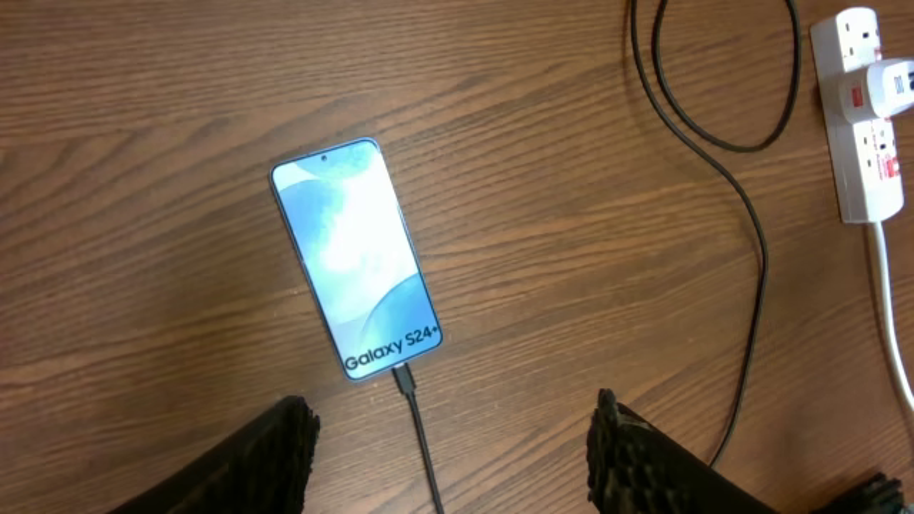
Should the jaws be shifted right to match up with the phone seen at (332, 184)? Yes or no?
no
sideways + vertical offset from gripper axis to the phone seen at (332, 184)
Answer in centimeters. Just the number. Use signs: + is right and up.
(-8.5, -2.1)
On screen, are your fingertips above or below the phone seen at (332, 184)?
below
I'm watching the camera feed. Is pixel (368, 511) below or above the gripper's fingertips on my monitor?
below
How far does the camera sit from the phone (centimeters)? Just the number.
31.3
